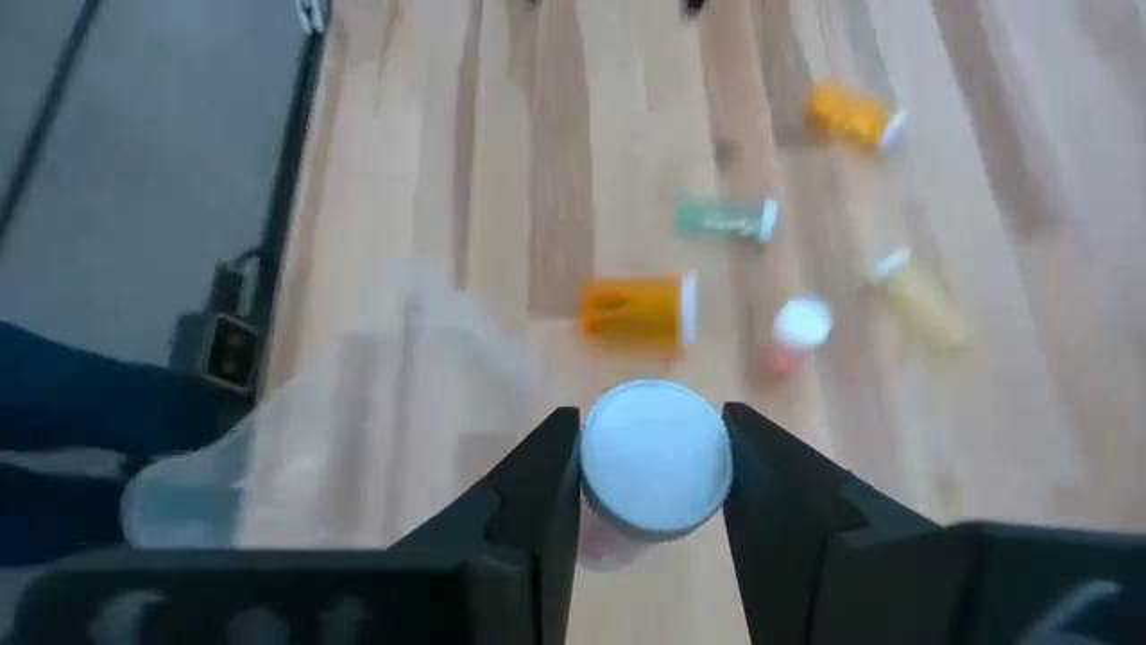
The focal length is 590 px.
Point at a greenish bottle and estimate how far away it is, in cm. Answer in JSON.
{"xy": [726, 219], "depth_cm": 39.5}
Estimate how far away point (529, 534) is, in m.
0.067
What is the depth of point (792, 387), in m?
0.351
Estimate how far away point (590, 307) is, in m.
0.368
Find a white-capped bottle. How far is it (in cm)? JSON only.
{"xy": [658, 459], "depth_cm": 9.8}
